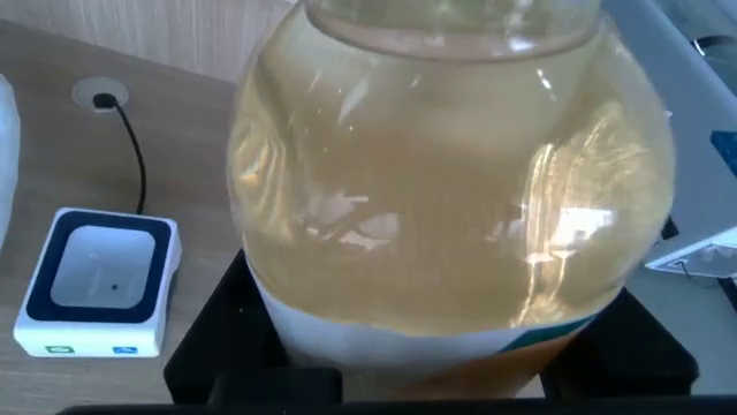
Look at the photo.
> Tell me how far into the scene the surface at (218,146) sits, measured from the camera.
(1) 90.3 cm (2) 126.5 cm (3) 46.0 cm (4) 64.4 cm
3
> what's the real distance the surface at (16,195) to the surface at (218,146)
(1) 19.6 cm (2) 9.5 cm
1
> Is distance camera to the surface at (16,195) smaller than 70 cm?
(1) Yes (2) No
1
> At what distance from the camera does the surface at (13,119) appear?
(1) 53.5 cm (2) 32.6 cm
2
